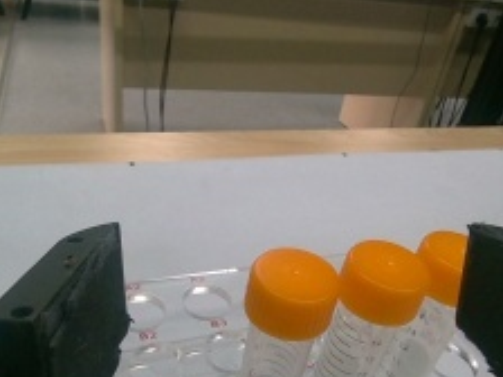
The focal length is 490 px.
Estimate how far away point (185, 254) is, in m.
0.310
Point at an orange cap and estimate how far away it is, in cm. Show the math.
Location: (293, 279)
Edge pixels: (247, 285), (335, 303)
Apparent size = sqrt((335 - 247)**2 + (303 - 285)**2) = 90 px
Physical size ~ 2.0 cm
Depth = focal length * physical size / apparent size = 490 * 2.0 / 90 = 10.9 cm
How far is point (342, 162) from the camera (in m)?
0.447
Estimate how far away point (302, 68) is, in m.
1.611
